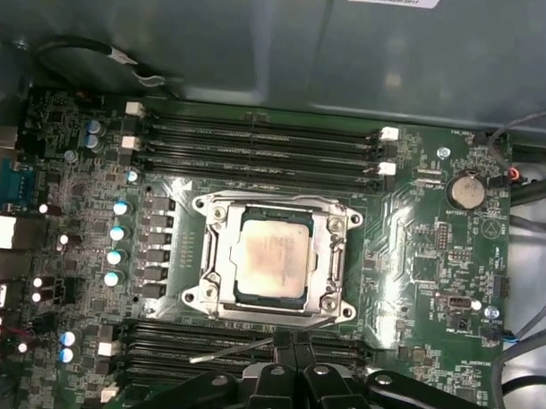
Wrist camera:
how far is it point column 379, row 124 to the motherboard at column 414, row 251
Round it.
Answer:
About 3 inches apart.
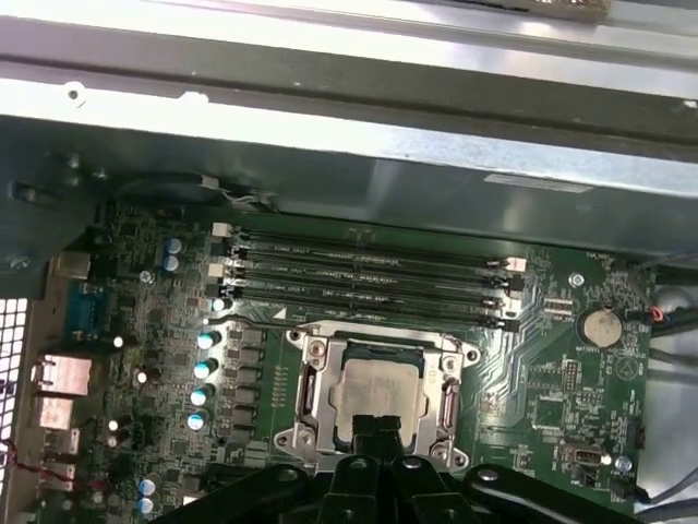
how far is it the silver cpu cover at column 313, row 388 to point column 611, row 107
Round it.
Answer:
About 7 inches apart.
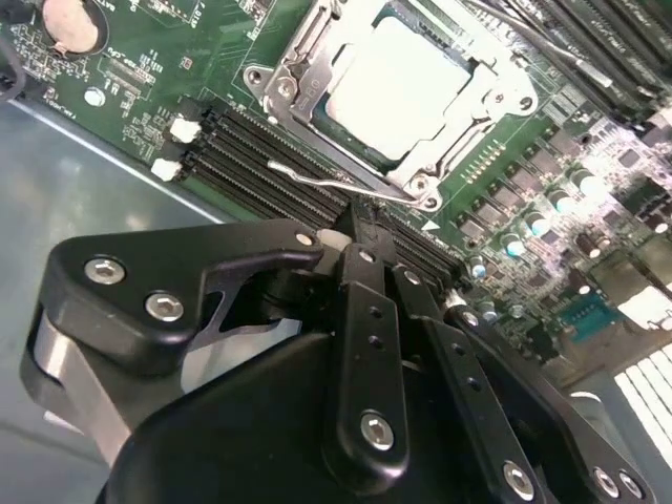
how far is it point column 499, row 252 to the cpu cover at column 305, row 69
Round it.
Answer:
About 5 inches apart.
